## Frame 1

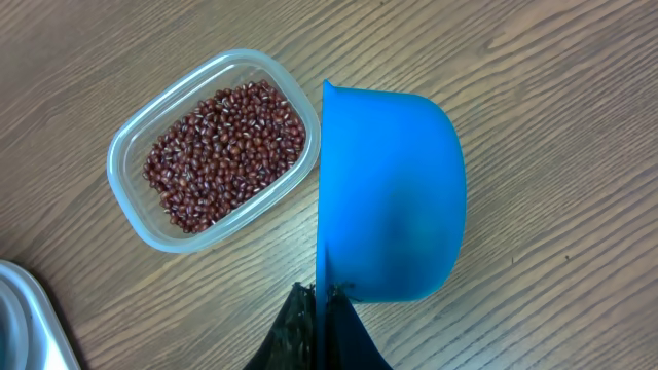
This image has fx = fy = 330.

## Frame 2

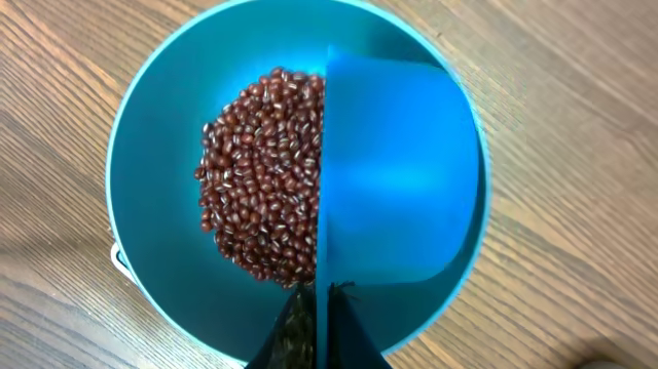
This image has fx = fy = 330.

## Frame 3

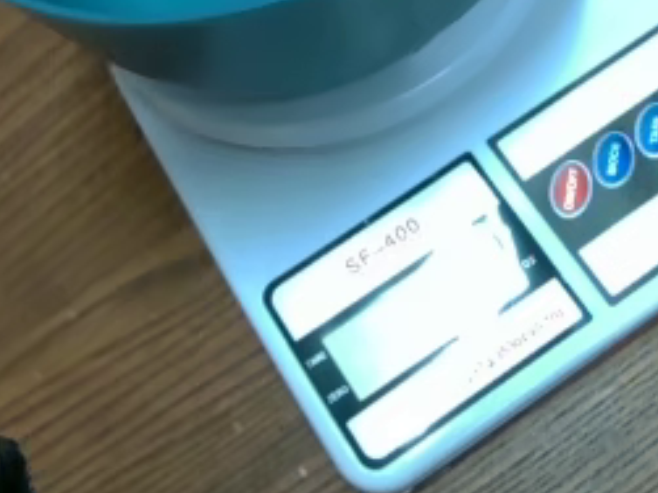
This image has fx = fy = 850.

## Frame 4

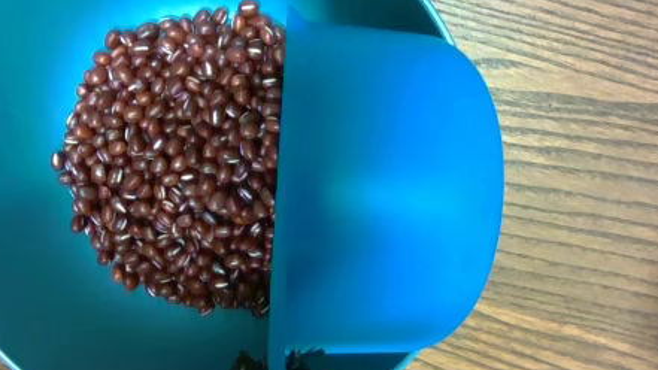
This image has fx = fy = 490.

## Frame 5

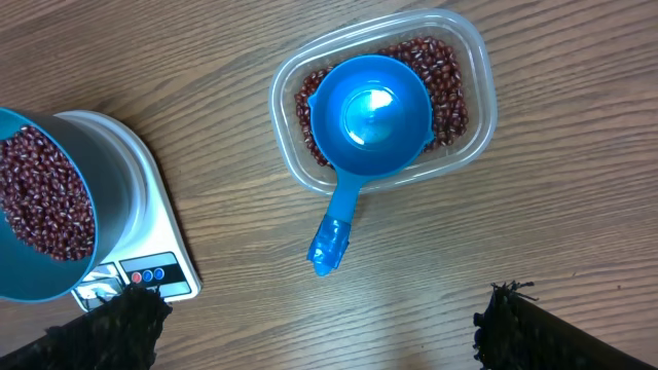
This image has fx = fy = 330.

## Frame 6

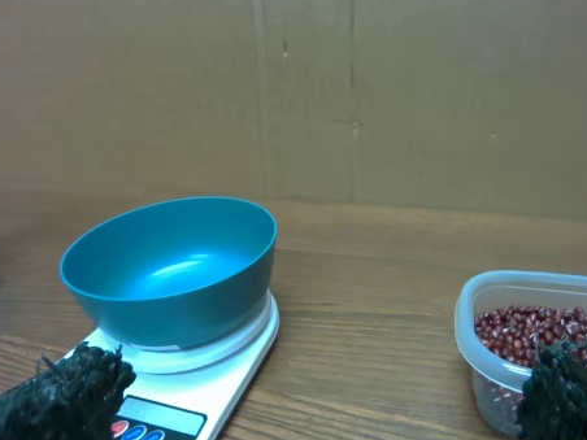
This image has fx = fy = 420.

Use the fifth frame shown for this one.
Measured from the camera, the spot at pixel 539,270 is 33.1 cm away.
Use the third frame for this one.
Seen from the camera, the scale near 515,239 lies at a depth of 22.1 cm.
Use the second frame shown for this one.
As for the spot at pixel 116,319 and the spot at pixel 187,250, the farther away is the spot at pixel 116,319.
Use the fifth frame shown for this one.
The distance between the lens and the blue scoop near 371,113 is 26.2 cm.
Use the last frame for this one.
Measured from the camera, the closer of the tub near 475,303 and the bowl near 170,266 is the tub.
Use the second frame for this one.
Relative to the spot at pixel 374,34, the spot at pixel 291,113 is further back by 4.2 cm.
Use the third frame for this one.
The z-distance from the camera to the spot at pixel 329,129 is 23.2 cm.
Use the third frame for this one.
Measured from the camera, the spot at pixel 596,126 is 22.4 cm away.
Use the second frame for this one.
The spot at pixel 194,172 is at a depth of 19.4 cm.
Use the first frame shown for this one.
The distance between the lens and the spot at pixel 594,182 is 28.0 cm.
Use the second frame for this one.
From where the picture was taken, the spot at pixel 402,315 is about 15.5 cm away.
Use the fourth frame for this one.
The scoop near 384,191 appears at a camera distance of 10.1 cm.
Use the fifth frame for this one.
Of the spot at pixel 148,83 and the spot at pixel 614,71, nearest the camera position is the spot at pixel 614,71.
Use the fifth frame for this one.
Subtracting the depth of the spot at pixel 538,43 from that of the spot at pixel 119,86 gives 5.1 cm.
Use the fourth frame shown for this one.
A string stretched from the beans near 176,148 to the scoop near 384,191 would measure 10.5 cm.
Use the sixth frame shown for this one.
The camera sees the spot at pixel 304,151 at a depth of 64.4 cm.
